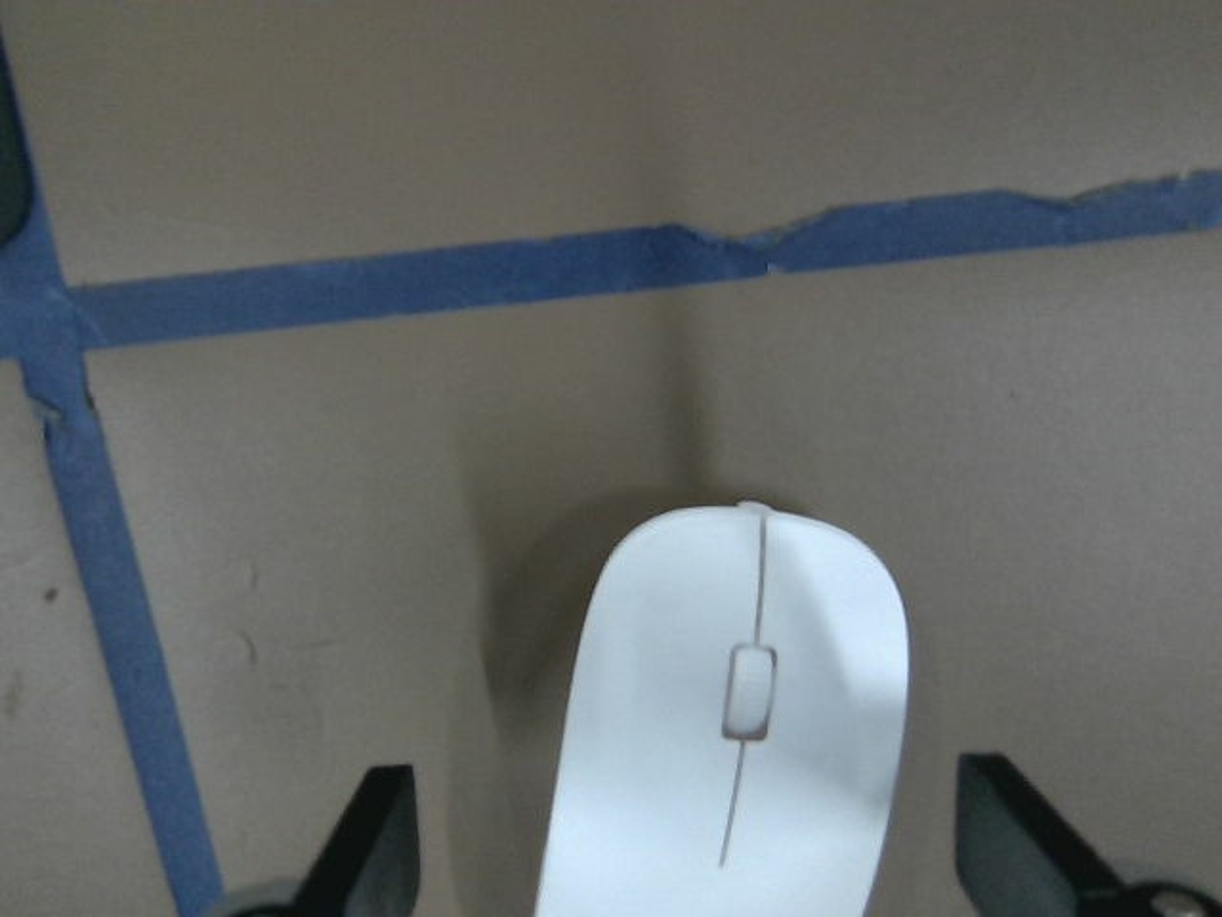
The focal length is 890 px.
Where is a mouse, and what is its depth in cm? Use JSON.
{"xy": [732, 744], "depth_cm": 15.0}
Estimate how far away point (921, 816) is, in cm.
18.2
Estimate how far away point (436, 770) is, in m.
0.169
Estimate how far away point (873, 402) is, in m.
0.156
